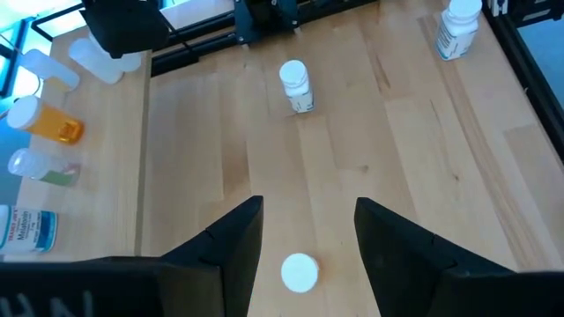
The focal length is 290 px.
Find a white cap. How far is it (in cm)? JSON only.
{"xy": [300, 269], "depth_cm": 34.3}
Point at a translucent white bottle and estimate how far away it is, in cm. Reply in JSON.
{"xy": [48, 168], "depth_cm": 34.3}
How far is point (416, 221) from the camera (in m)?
0.386
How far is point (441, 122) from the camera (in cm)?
42.0
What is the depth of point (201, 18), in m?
0.613
